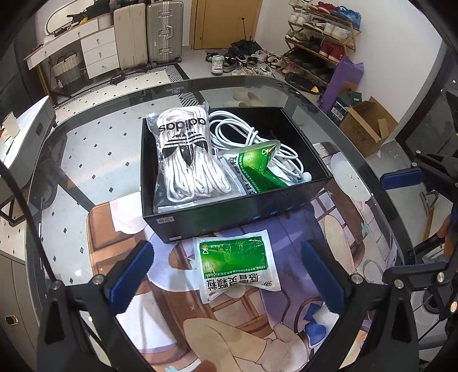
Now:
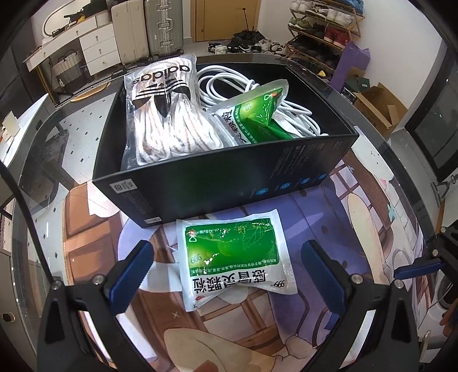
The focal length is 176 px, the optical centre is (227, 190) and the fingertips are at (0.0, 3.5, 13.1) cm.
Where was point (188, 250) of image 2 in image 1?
[203, 260]
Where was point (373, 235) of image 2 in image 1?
[345, 249]
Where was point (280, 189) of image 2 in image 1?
[270, 215]
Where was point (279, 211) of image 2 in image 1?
[268, 231]
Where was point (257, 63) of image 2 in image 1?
[256, 106]
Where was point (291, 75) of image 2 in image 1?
[284, 118]
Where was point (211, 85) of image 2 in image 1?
[219, 129]
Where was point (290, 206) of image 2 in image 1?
[277, 227]
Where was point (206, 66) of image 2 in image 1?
[215, 110]
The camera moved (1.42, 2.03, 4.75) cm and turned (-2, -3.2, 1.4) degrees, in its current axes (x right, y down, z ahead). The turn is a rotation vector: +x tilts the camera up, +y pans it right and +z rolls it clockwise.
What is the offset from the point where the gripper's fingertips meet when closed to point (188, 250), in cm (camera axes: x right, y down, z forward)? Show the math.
Match in image 1: (203, 260)
Lens distortion: small
Without the rotation = (203, 260) rotated by (2, 3.2, -1.4) degrees = (215, 253)
Disparity in x = 215 - 188 = 27 px
Pixels from centre = 215 - 227 = -12 px
Depth = (focal length · move right - pixels from centre · move ahead) / disparity = (176 · 1.42 - (-12) · 4.75) / 27 = (249.92 - (-57)) / 27 = 306.92 / 27 = 11.4 cm
Right of the camera ≈ -2.7 cm
Down from the camera ≈ 4.2 cm
Offset = (right, down, depth) - fingertips = (-2.7, 4.2, 11.4) - (0.0, 3.5, 13.1) = (-2.7, 0.7, -1.7) cm
Would closing now pinch that exact spot? maybe
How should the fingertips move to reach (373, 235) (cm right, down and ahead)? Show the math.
Match in image 1: (345, 249)
Lens distortion: too large to triangulate
Depth by eye ≈ 14.0 cm
Right of the camera ≈ 16.0 cm
Down from the camera ≈ 5.0 cm
Offset = (right, down, depth) - fingertips = (16.0, 5.0, 14.0) - (0.0, 3.5, 13.1) = (16.0, 1.5, 0.9) cm
Would closing now pinch that exact spot? no
